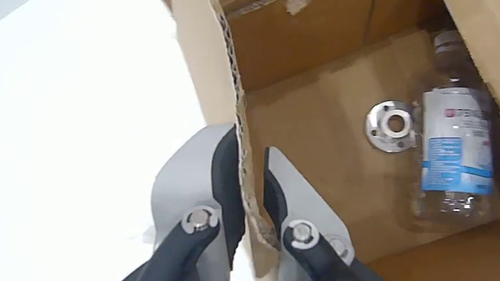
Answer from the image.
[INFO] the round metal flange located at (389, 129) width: 46 mm
